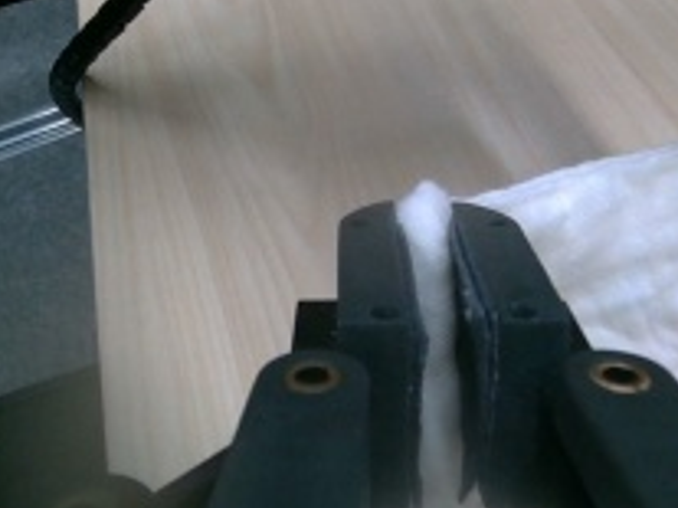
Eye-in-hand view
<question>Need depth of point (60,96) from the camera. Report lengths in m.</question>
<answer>About 0.290 m</answer>
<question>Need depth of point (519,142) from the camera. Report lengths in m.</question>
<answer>About 0.229 m</answer>
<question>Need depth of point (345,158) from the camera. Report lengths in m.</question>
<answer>About 0.239 m</answer>
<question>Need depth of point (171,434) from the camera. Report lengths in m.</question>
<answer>About 0.199 m</answer>
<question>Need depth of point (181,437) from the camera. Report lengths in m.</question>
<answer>About 0.197 m</answer>
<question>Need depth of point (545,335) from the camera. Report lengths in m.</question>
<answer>About 0.075 m</answer>
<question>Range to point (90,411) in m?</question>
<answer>About 0.377 m</answer>
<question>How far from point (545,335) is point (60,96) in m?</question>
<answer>About 0.264 m</answer>
